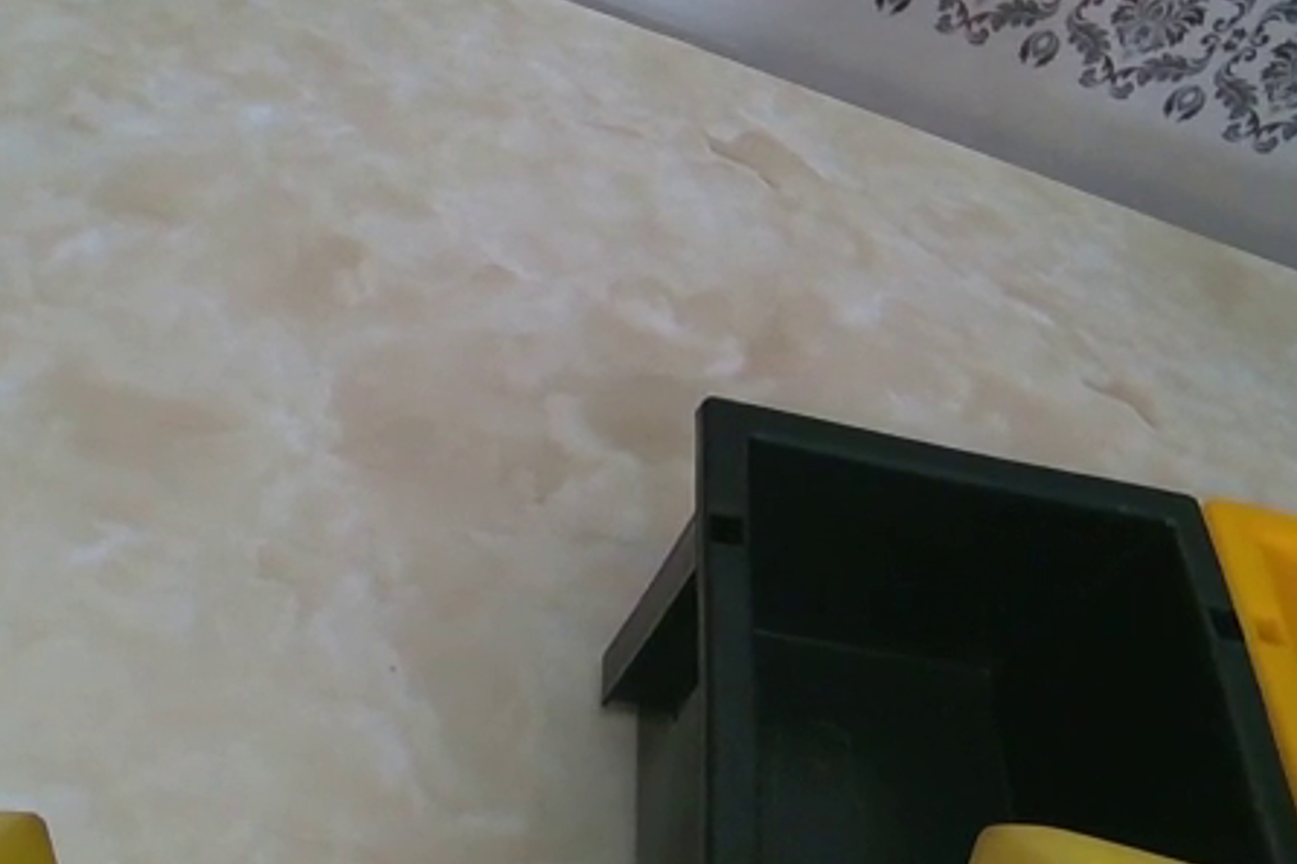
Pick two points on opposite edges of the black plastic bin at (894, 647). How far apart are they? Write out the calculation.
Actual size ≈ 13.1 cm
Opposite edges: (639, 773), (1293, 802)
Size in pixels = √((1293 - 639)² + (802 - 773)²) = 655 px
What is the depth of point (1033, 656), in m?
0.29
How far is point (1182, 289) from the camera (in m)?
0.44
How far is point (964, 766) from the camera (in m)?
0.29
